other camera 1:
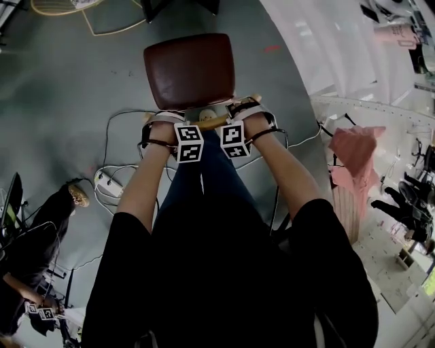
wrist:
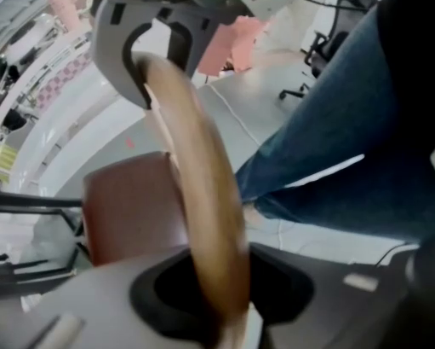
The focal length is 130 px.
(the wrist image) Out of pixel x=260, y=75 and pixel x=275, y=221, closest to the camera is pixel x=275, y=221.
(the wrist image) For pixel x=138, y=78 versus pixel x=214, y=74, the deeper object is pixel x=214, y=74.
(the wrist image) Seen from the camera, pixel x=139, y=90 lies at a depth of 9.4 cm.
